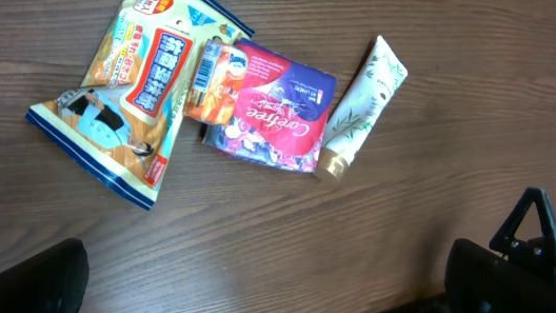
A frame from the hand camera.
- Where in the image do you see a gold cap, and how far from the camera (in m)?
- column 333, row 165, 0.42 meters
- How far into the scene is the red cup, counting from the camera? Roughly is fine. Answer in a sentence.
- I can't find the red cup in this picture.
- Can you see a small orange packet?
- Yes.
